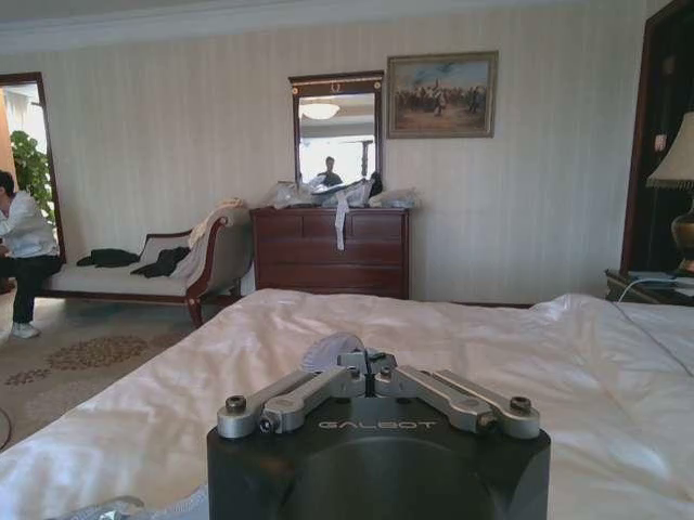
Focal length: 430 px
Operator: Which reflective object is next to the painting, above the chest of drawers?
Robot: Mirror
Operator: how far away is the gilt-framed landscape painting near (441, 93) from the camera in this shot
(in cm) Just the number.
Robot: 323
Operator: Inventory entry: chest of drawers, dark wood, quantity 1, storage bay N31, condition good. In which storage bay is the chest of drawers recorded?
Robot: The chest of drawers is recorded in storage bay N31.
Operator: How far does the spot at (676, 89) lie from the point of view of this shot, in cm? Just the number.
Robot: 281
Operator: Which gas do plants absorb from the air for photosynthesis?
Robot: Carbon dioxide
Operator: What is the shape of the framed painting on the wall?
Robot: The framed painting is rectangular.
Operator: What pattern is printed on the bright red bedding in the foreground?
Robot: The bedding is white, not red.
